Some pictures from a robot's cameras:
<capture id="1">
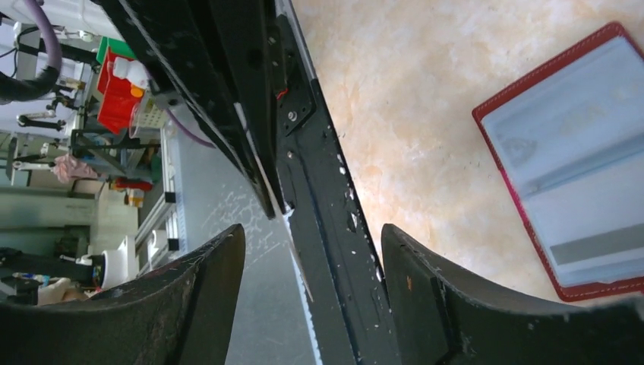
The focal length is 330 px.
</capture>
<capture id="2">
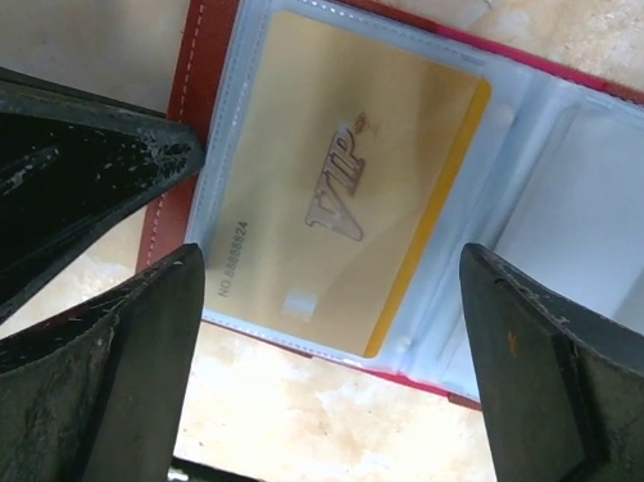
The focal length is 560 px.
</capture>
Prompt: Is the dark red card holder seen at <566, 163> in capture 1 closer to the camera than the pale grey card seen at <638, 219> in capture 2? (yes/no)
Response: No.

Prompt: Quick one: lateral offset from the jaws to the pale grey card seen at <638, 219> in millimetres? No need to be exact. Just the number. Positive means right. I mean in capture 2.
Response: 80

